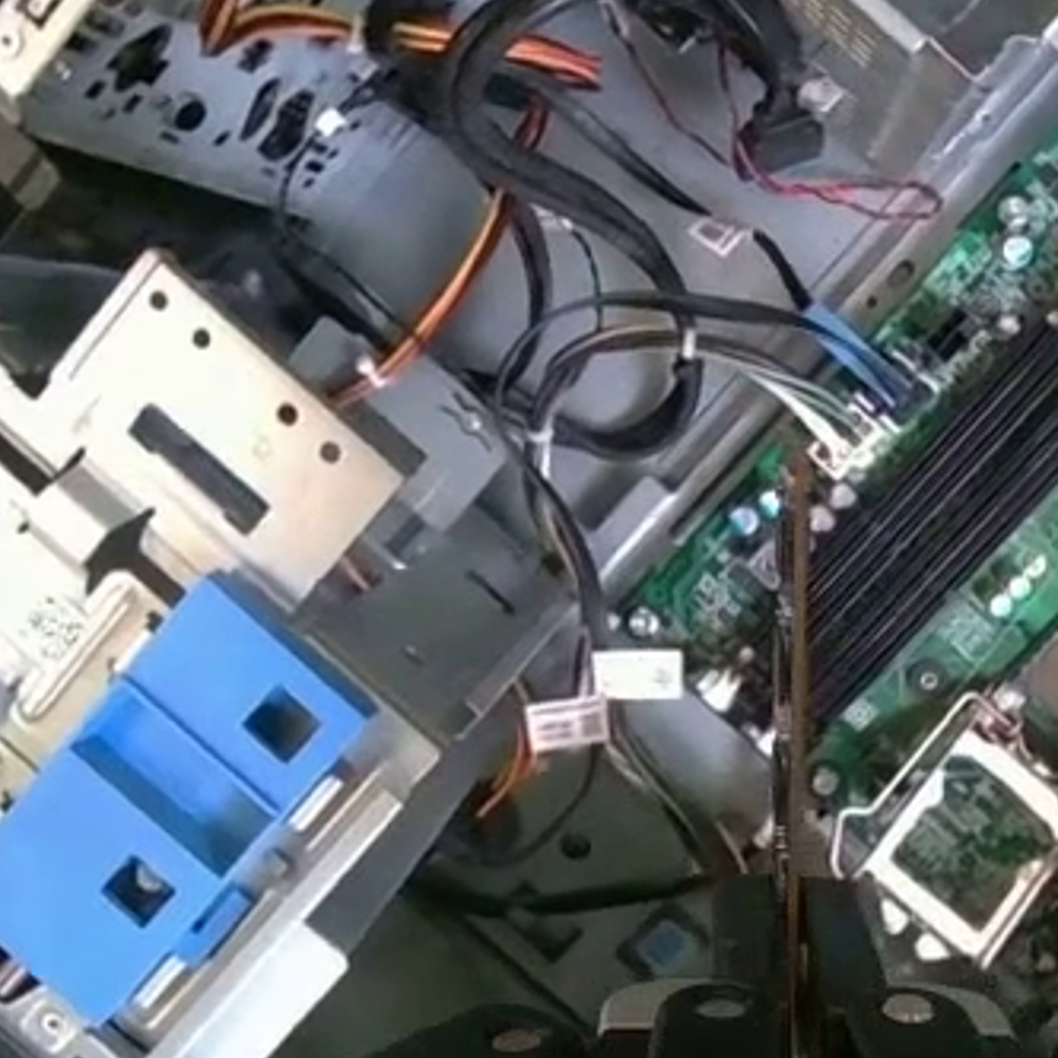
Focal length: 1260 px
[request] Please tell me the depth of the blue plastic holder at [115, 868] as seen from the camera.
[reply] 225mm
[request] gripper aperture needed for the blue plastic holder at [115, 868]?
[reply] 40mm
